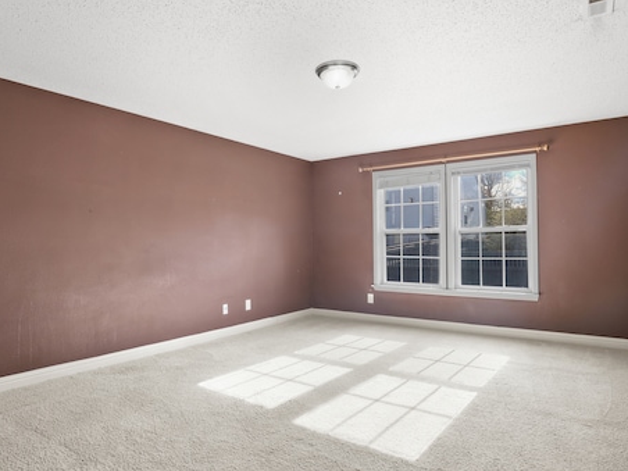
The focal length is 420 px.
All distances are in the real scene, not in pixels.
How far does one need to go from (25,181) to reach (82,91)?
2.85 ft

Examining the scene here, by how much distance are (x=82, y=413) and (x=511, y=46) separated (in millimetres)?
3635

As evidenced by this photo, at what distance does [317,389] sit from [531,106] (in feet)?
10.5

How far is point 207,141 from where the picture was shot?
4788 mm

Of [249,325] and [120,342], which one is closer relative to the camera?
[120,342]

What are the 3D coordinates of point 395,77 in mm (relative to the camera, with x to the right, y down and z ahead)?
(618, -1215, 3224)

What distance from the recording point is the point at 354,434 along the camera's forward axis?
2426 millimetres

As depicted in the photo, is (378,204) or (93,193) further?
(378,204)

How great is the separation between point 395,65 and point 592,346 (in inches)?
139

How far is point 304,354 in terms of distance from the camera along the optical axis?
408cm

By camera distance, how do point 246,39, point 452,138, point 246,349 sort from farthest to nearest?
point 452,138 > point 246,349 > point 246,39

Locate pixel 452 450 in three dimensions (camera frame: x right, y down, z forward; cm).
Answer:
(71, 112, 225)

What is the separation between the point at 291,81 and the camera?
3.25 metres

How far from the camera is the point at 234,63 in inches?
115

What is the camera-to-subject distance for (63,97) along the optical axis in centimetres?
346

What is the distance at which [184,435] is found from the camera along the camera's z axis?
238cm

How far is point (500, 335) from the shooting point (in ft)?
16.1

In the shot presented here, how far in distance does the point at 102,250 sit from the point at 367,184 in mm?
3527

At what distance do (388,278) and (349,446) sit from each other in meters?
3.75

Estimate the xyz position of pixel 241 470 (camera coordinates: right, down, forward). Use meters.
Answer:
(-0.35, 1.12, 2.03)

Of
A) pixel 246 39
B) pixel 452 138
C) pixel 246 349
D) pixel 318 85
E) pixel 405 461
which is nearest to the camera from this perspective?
pixel 405 461

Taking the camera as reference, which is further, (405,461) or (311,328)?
(311,328)

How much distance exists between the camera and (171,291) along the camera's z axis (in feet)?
14.2
